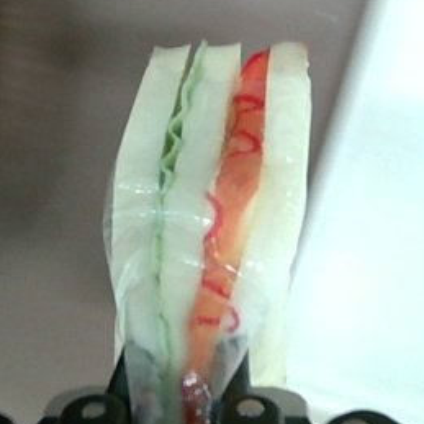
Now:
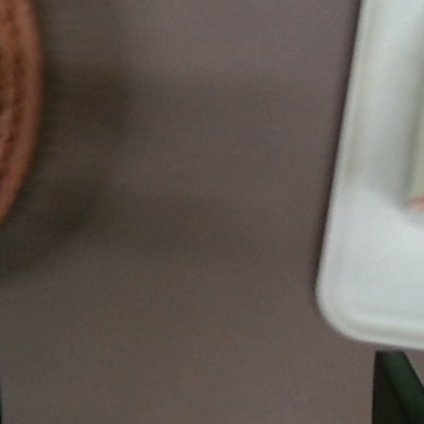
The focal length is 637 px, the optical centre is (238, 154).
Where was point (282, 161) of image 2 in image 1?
hidden
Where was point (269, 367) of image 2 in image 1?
out of view
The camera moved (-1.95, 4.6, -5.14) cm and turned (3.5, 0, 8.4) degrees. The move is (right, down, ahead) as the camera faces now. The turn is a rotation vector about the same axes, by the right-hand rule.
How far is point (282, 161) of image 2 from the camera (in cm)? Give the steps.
Same point in image 1: hidden, so can't triangulate
Depth by eye ≈ 38.2 cm
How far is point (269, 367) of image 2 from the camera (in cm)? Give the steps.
Same point in image 1: out of view, so can't triangulate
Depth by eye ≈ 41.5 cm
